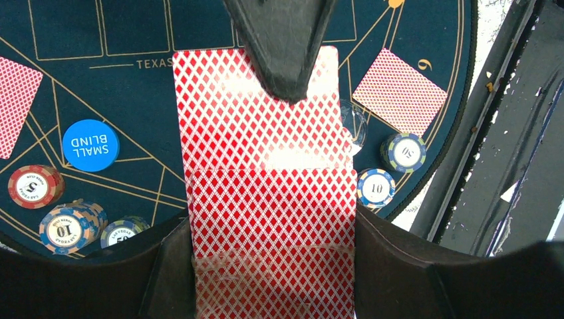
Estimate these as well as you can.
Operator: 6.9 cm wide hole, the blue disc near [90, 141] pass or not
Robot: yes
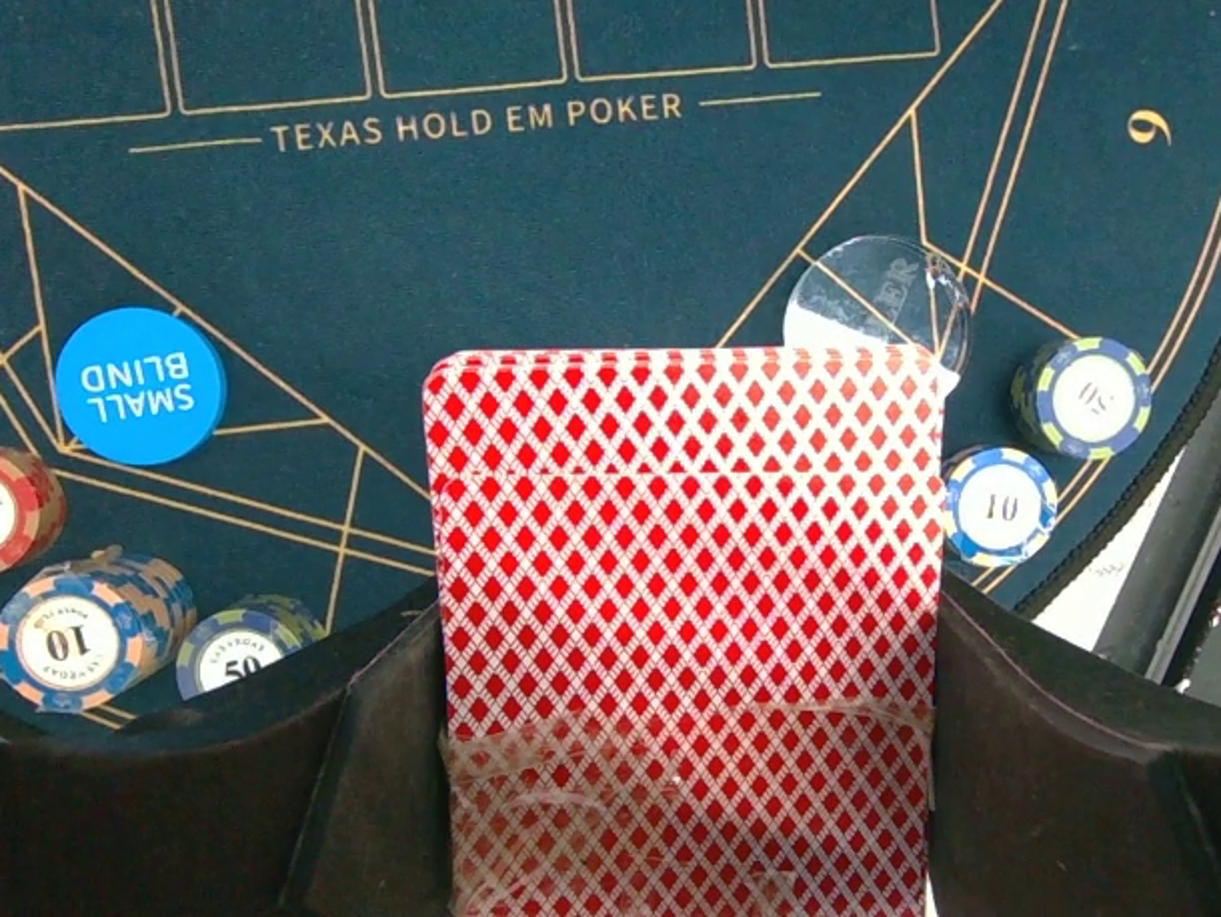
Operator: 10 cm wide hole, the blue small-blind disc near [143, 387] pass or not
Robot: yes
